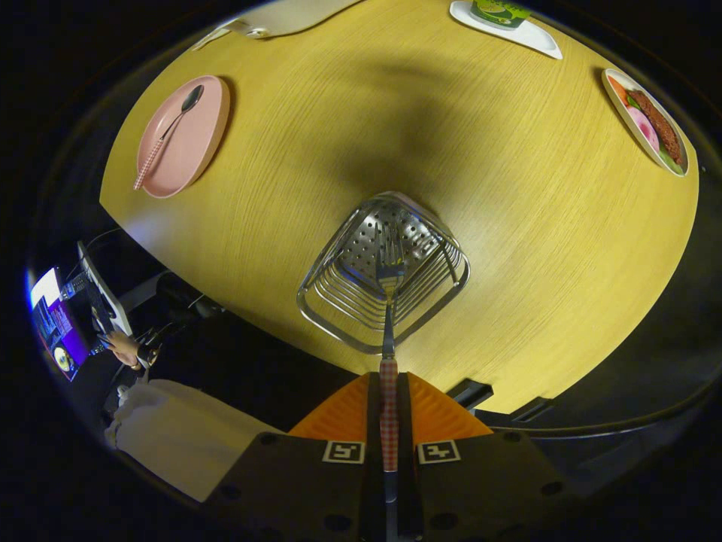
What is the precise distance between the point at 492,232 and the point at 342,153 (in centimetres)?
15.9

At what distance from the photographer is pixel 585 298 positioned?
7.74 inches

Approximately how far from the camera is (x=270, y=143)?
0.678ft

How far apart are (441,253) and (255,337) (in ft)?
0.96

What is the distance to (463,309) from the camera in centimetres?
23.8

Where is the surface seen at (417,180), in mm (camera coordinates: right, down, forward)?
(46, -91, 196)

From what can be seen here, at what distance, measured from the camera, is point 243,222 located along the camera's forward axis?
0.25m

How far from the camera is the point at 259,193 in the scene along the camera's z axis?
0.23 metres

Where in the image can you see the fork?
(388, 316)

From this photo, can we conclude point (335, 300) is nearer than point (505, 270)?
No

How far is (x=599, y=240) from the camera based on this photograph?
6.57 inches

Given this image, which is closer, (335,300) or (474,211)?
(474,211)

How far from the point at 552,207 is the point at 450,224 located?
0.10m

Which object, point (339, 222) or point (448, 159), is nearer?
point (448, 159)

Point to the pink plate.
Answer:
(195,147)

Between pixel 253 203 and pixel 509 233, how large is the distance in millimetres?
259

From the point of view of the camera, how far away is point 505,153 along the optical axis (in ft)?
0.54

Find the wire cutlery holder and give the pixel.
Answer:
(332, 312)

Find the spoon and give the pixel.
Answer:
[168, 132]

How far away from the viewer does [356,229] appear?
8.66 inches

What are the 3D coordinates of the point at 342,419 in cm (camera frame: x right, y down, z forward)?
(-1.0, 7.1, 8.6)
